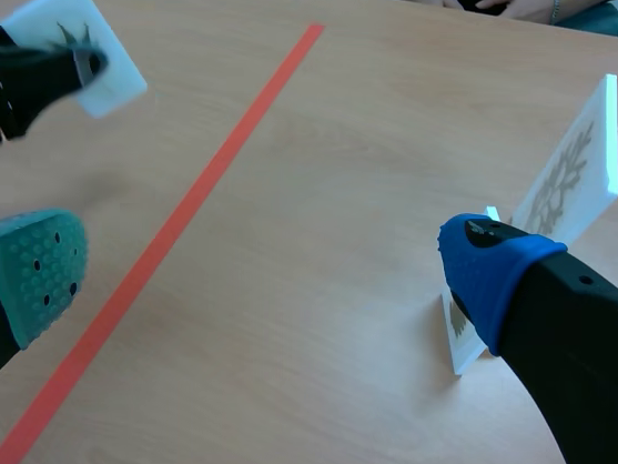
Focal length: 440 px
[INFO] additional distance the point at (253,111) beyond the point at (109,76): 14 centimeters
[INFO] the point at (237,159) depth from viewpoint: 43 centimeters
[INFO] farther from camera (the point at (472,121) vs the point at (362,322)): the point at (472,121)
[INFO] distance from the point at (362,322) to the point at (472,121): 26 centimeters
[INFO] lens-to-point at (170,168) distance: 43 centimeters
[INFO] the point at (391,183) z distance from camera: 41 centimeters
